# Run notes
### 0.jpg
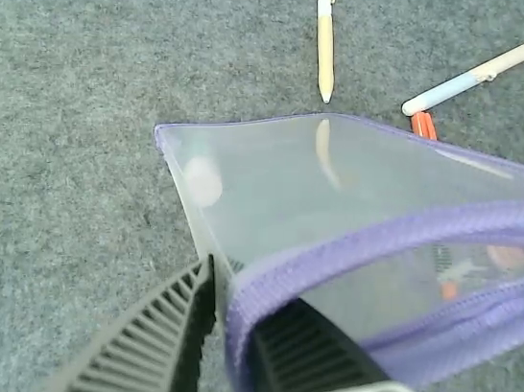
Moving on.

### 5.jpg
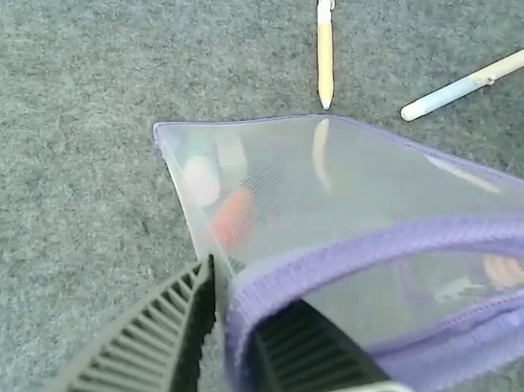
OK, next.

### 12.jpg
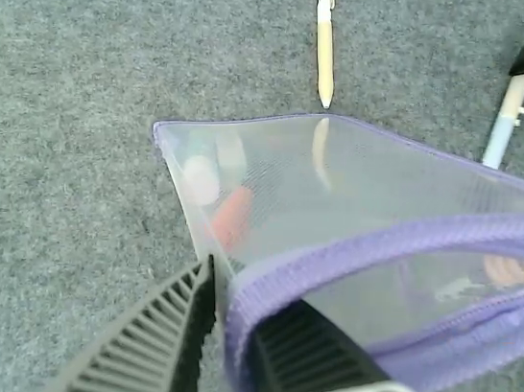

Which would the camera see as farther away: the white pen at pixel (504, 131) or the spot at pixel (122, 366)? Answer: The white pen at pixel (504, 131)
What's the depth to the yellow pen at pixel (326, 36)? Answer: 12.7 in
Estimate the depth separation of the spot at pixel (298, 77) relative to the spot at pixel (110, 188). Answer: 1.7 in
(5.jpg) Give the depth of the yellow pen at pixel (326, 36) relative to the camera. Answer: 12.8 in
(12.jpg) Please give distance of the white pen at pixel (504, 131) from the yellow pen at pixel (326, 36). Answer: 5.9 in
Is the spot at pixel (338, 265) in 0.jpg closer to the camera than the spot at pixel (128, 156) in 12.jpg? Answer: Yes
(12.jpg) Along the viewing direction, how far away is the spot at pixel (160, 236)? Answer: 10.7 in
